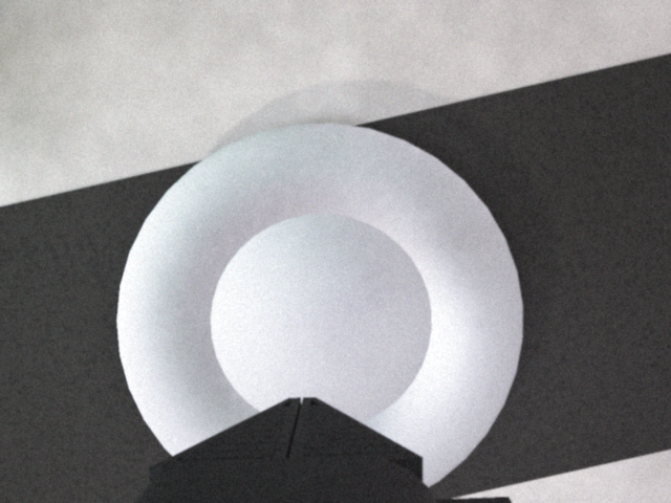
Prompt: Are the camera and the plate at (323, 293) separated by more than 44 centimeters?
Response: no

